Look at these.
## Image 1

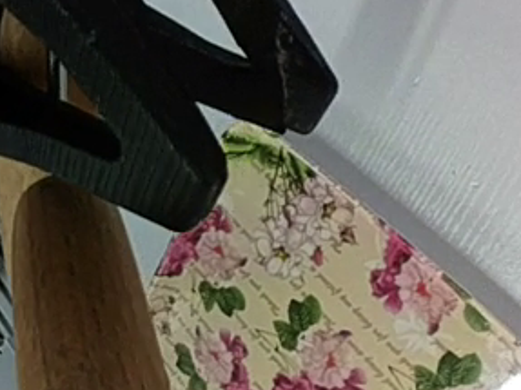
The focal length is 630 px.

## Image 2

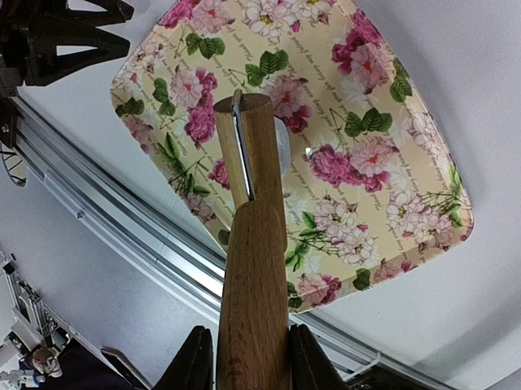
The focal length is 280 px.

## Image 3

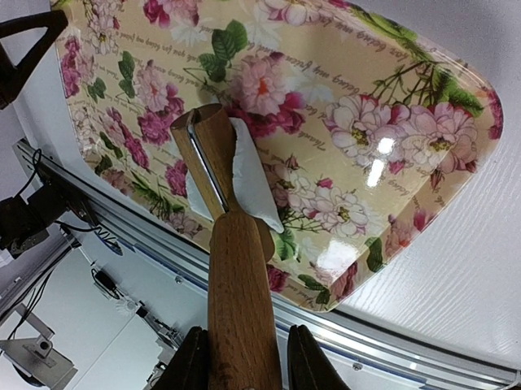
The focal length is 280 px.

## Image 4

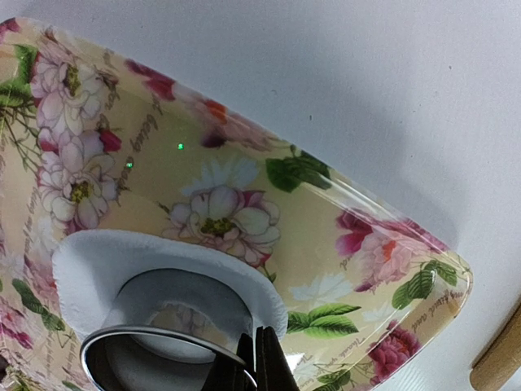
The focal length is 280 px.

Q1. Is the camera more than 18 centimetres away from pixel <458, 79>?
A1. no

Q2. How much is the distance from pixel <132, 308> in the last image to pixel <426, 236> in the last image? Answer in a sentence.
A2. The distance of pixel <132, 308> in the last image from pixel <426, 236> in the last image is about 9.6 centimetres.

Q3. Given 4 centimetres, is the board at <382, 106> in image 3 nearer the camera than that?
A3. no

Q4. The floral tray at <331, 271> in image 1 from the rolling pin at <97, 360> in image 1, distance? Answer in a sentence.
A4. Going straight from the floral tray at <331, 271> in image 1 to the rolling pin at <97, 360> in image 1 covers 23.5 centimetres.

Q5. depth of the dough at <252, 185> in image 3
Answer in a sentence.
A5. The image puts the dough at <252, 185> in image 3 at a depth of 13.6 centimetres.

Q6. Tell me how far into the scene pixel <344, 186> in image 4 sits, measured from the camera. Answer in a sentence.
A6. By my estimate, pixel <344, 186> in image 4 is 7.3 centimetres from the camera.

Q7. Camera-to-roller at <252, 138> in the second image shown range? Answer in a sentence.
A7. From where the picture was taken, the roller at <252, 138> in the second image shown is about 13.0 centimetres away.

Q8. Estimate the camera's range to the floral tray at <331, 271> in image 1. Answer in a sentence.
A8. The distance between the lens and the floral tray at <331, 271> in image 1 is 31.6 centimetres.

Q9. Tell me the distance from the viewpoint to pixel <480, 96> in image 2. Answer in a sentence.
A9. The distance from the camera to pixel <480, 96> in image 2 is 15.8 centimetres.

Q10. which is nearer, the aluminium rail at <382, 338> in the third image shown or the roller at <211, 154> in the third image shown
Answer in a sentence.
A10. Of the roller at <211, 154> in the third image shown and the aluminium rail at <382, 338> in the third image shown, the one nearer the lens is the roller.

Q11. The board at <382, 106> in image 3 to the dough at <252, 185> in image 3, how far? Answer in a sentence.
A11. distance from the board at <382, 106> in image 3 to the dough at <252, 185> in image 3 is roughly 7.1 centimetres

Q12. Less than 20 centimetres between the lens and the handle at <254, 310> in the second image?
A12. yes

